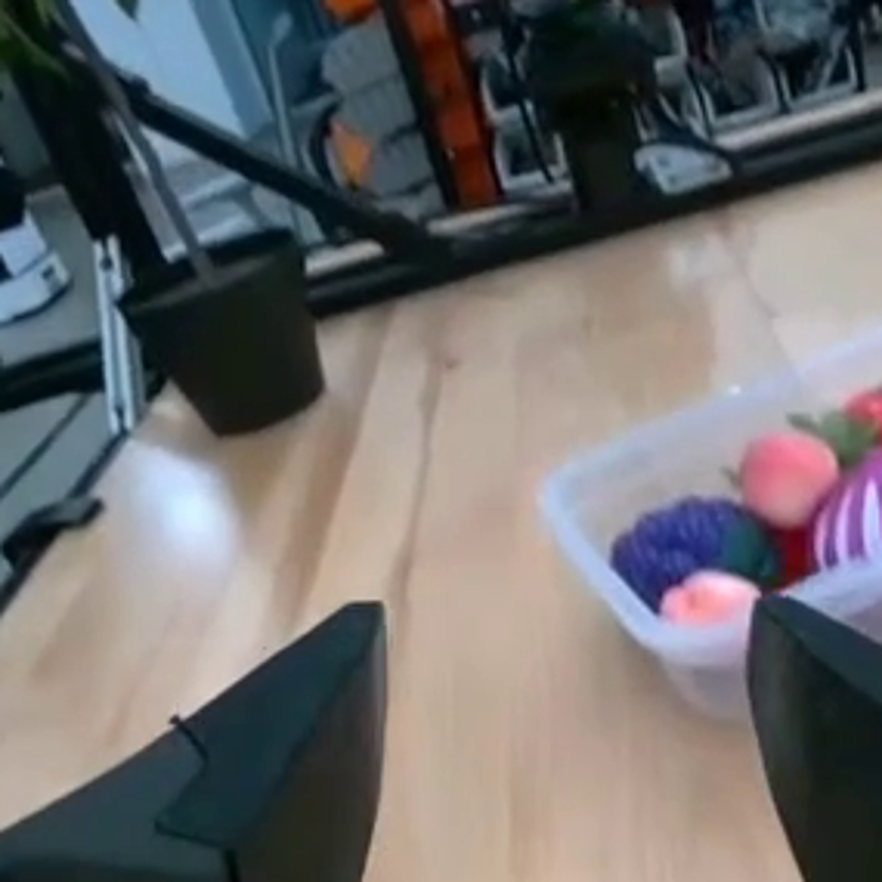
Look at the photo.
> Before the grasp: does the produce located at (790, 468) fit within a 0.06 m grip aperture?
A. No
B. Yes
B
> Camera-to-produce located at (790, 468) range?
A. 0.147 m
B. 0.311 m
B
